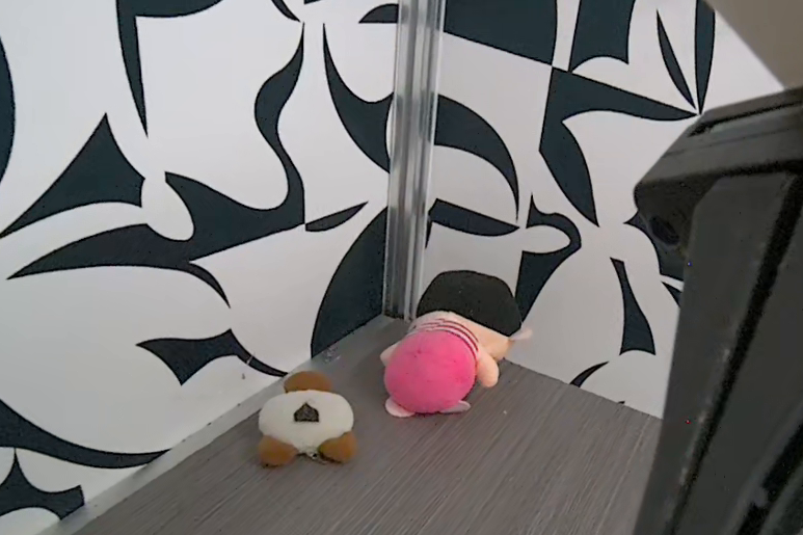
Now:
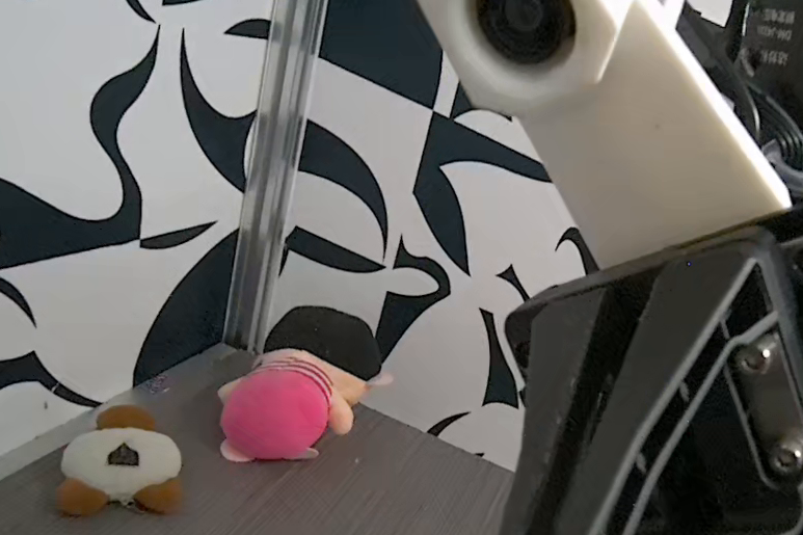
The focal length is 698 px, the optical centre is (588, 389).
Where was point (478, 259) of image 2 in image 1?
[605, 208]
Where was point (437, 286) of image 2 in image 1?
[569, 240]
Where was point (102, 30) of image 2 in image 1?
[257, 34]
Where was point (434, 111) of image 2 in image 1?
[553, 66]
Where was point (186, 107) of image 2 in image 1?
[332, 97]
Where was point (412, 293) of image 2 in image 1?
[546, 250]
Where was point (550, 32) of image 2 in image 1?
moved
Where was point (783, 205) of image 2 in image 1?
moved
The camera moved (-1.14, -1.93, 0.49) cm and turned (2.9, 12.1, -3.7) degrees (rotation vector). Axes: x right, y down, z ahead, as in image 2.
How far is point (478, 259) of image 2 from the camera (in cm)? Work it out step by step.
In image 1: (605, 208)
Lens distortion: small, but non-square pixels can throw off triangulation
Depth by eye ≈ 76.5 cm
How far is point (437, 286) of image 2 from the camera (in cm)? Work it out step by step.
In image 1: (569, 240)
Lens distortion: small, but non-square pixels can throw off triangulation
Depth by eye ≈ 78.4 cm
